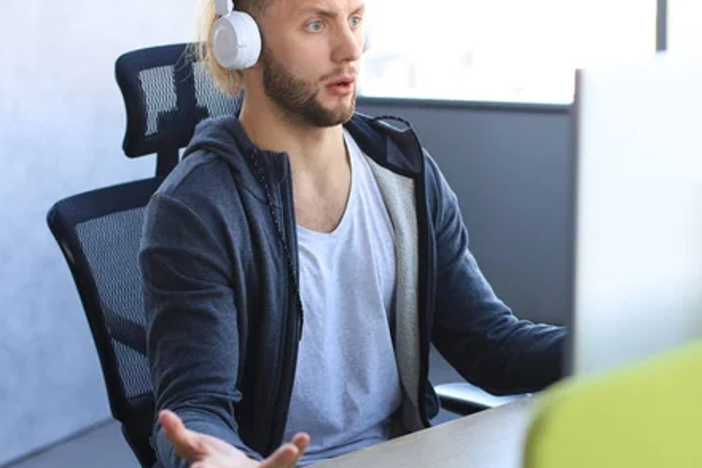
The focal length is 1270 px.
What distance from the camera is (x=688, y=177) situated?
851 mm

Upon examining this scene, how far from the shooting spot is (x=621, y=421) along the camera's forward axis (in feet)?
2.32

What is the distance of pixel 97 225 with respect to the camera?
1951mm

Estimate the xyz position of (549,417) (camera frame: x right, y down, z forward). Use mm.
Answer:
(107, 99, 676)

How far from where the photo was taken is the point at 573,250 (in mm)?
800

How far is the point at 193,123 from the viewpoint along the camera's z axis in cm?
217

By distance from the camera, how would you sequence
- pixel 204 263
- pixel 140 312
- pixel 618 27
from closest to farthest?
1. pixel 204 263
2. pixel 140 312
3. pixel 618 27

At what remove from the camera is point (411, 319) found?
1.79 meters

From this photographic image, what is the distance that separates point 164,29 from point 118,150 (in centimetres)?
37

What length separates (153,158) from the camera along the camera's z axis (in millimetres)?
3601

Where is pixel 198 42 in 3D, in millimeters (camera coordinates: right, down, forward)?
(-252, -316, 2103)

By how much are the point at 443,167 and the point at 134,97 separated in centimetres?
137

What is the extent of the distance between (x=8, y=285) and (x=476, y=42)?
1.39 meters

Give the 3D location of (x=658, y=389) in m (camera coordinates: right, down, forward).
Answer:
(0.18, 0.09, 0.73)

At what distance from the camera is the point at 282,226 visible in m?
1.70

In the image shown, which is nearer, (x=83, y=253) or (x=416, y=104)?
(x=83, y=253)

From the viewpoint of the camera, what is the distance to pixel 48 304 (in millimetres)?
3281

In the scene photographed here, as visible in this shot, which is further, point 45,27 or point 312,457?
point 45,27

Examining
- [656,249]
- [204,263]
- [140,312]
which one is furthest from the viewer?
[140,312]

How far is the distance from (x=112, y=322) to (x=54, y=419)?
156 cm

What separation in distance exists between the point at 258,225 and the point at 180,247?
0.39 ft

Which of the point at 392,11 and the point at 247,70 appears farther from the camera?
the point at 392,11

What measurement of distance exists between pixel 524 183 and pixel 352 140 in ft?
4.30
